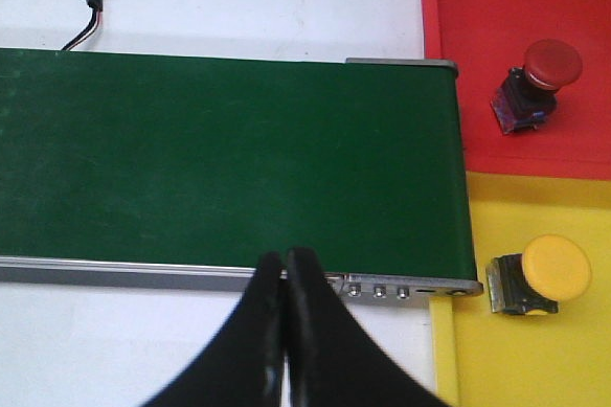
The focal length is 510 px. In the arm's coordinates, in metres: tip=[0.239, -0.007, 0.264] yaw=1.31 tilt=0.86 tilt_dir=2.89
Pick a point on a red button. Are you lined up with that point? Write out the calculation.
Red button: pixel (553, 64)
Going straight down, the gripper lands at: (303, 386)
Offset right in the picture: about 0.178 m
Offset up in the picture: about 0.193 m
Picture right, in the arm's axes = (cos(yaw), sin(yaw)) = (cos(1.31), sin(1.31)) = (0.258, 0.966)
Picture up, in the arm's axes = (-sin(yaw), cos(yaw)) = (-0.966, 0.258)
Move = offset right * picture right + offset up * picture up = 0.178 * (0.258, 0.966) + 0.193 * (-0.966, 0.258) = (-0.141, 0.222) m
Target = tip + move = (0.239, -0.007) + (-0.141, 0.222) = (0.098, 0.215) m
Distance to move = sqrt((-0.141)^2 + 0.222^2) = 0.263 m
Lined up (within 0.02 m)? 0.263 >= 0.02, so no
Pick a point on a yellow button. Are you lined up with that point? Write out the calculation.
Yellow button: pixel (556, 267)
Going straight down, the gripper lands at: (303, 386)
Offset right in the picture: about 0.145 m
Offset up in the picture: about 0.054 m
Picture right, in the arm's axes = (cos(yaw), sin(yaw)) = (cos(1.31), sin(1.31)) = (0.258, 0.966)
Picture up, in the arm's axes = (-sin(yaw), cos(yaw)) = (-0.966, 0.258)
Move = offset right * picture right + offset up * picture up = 0.145 * (0.258, 0.966) + 0.054 * (-0.966, 0.258) = (-0.015, 0.154) m
Target = tip + move = (0.239, -0.007) + (-0.015, 0.154) = (0.224, 0.147) m
Distance to move = sqrt((-0.015)^2 + 0.154^2) = 0.155 m
Lined up (within 0.02 m)? 0.155 >= 0.02, so no
